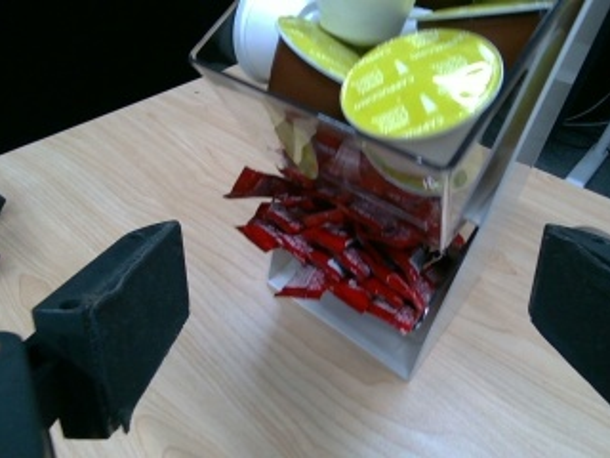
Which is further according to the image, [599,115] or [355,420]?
[599,115]

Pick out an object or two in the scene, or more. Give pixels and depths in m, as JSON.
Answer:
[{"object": "sachets", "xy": [340, 258], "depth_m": 0.235}, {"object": "capsule", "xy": [420, 81], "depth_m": 0.135}]

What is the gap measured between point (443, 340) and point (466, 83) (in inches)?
9.01

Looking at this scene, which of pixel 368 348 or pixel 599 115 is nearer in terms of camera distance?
pixel 368 348

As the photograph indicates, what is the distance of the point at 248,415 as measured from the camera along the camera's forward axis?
271 mm

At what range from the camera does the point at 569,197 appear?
42.8 cm

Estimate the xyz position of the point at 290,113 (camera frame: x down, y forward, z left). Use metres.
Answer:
(-0.045, 0.162, 0.005)

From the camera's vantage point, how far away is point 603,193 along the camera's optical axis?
1.420 m

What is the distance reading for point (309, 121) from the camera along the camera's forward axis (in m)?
0.156

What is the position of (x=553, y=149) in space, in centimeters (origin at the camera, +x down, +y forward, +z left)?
(-31.7, 160.5, -99.5)

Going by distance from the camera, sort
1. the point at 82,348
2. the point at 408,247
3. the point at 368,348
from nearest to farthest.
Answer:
the point at 82,348
the point at 408,247
the point at 368,348

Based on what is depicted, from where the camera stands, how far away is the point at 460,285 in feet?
0.884

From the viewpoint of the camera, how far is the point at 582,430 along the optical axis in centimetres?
26.1

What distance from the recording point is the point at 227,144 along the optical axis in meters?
0.490

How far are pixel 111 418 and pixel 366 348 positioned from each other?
0.831 feet

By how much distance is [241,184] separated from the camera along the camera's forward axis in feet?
0.799

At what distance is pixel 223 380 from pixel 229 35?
0.216m

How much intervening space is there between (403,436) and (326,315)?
10.0 cm
